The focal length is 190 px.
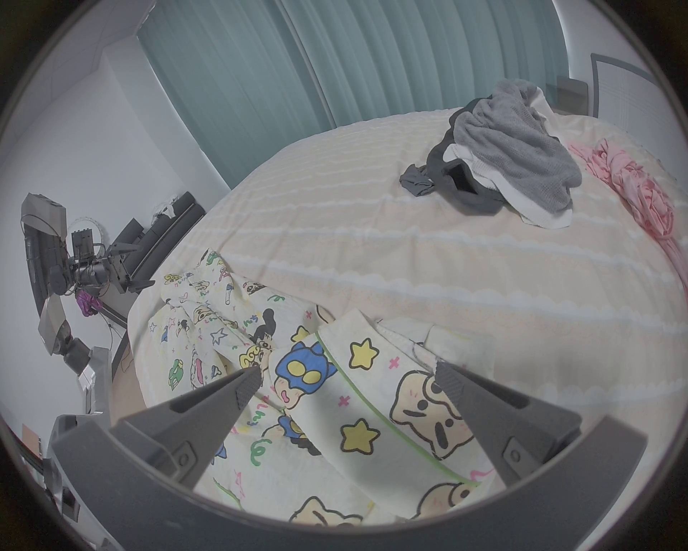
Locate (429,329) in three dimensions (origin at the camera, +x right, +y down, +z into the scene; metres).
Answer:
(0.057, 0.036, 0.115)

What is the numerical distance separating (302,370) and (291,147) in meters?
1.33

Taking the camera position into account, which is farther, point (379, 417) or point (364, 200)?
point (364, 200)

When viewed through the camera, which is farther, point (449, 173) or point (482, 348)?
point (449, 173)

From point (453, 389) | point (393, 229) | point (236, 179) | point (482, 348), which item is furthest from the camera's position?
point (236, 179)

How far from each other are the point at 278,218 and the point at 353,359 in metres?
0.35

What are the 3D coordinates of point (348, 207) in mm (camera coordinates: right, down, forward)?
(8, -116, 305)

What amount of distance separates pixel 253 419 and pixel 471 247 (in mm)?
266

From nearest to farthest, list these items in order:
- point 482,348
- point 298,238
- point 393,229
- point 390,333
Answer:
point 482,348, point 390,333, point 393,229, point 298,238

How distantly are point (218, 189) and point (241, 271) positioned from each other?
2324 mm

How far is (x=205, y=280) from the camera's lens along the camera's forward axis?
321 mm

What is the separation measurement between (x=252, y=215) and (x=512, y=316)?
552 mm

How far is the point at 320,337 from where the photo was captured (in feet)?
0.46

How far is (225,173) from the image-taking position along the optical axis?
1827mm

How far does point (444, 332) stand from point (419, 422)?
0.06 metres

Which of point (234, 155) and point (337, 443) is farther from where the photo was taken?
point (234, 155)

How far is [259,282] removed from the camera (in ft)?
0.86

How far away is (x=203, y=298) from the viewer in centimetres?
28.0

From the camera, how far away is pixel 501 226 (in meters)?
0.18

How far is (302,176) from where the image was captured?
1.687 ft

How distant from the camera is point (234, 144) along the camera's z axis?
57.84 inches

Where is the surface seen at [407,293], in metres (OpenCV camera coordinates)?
(0.060, 0.017, 0.173)

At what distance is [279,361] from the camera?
0.14 metres
